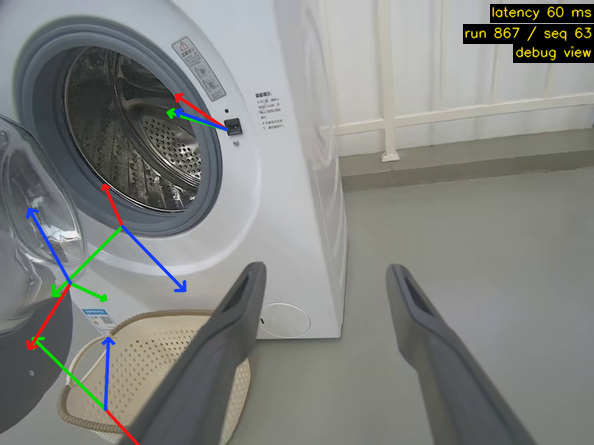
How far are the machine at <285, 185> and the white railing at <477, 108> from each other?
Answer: ~982 millimeters
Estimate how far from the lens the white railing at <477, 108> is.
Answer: ~1050 millimeters
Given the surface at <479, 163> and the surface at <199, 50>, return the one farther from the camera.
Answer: The surface at <479, 163>
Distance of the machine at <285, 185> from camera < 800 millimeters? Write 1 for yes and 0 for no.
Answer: 1
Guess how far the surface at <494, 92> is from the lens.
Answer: ~1034 millimeters
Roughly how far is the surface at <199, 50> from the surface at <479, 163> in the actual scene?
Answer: ~1078 millimeters
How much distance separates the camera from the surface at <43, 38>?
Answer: ~394 millimeters
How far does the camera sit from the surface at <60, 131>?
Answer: ~516 millimeters
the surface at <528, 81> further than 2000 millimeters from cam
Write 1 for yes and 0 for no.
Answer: 0
